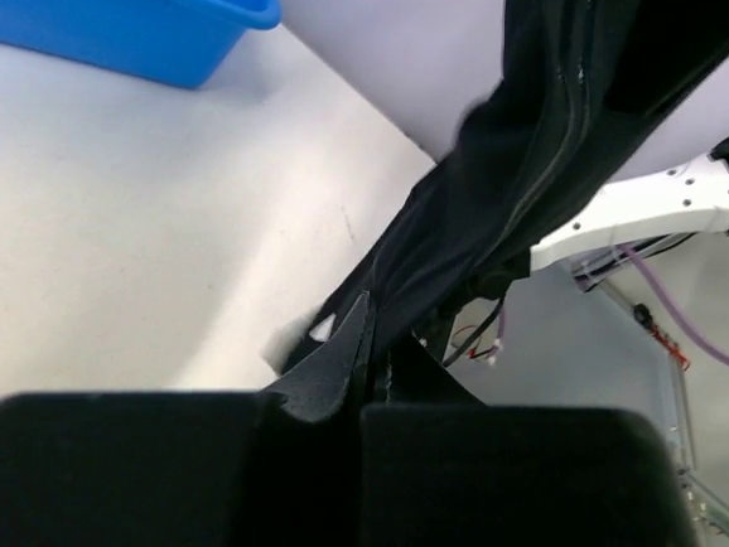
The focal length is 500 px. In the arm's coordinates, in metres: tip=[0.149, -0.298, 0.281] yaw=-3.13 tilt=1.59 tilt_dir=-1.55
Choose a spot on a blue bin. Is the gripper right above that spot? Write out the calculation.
Blue bin: at (149, 10)
Where the gripper would land: (146, 492)
Offset right in the picture ≈ -0.136 m
Offset up in the picture ≈ 0.326 m
Picture right, in the arm's axes = (cos(yaw), sin(yaw)) = (cos(-3.13), sin(-3.13)) = (-1.000, -0.012)
Picture up, in the arm's axes = (-sin(yaw), cos(yaw)) = (0.012, -1.000)
Move = offset right × picture right + offset up × picture up = -0.136 × (-1.000, -0.012) + 0.326 × (0.012, -1.000) = (0.140, -0.324) m
Goal = tip + move = (0.149, -0.298) + (0.140, -0.324) = (0.289, -0.622) m
Distance to move = √(0.140² + (-0.324)²) = 0.353 m
Lined up (within 0.02 m)? 0.353 ≥ 0.02, so no
